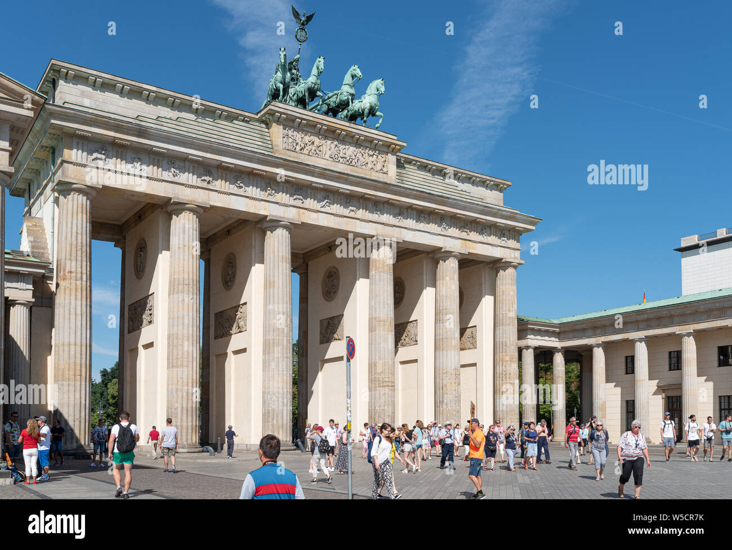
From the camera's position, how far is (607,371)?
52.4m

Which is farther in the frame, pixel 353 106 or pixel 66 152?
pixel 353 106

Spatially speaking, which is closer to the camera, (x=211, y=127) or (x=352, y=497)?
(x=352, y=497)

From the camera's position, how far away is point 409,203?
135 ft

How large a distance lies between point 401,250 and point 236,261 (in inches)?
427

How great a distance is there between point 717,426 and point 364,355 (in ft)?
69.8

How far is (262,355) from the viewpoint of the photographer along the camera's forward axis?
118 ft

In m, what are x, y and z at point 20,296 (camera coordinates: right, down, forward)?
(-13.63, 0.83, 29.30)

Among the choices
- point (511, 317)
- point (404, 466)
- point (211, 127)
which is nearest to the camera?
point (404, 466)

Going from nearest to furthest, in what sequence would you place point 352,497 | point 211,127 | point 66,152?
1. point 352,497
2. point 66,152
3. point 211,127

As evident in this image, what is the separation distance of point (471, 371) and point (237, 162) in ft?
67.9

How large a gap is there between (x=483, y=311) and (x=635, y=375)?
1131 cm

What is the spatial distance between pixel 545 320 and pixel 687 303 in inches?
431

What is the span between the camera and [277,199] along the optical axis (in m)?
36.5

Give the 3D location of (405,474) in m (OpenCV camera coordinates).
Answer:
(1.32, 6.60, 24.64)

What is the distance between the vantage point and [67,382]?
28859 millimetres

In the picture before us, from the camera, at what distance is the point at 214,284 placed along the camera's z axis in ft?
134

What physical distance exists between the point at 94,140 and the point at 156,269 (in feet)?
21.4

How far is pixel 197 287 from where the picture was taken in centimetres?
3350

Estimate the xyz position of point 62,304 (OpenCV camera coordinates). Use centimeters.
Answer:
(-1206, 115, 2948)

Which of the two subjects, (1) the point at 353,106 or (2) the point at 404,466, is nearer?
(2) the point at 404,466

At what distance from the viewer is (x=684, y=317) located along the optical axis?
4553 cm

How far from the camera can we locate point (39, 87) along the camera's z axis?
1288 inches
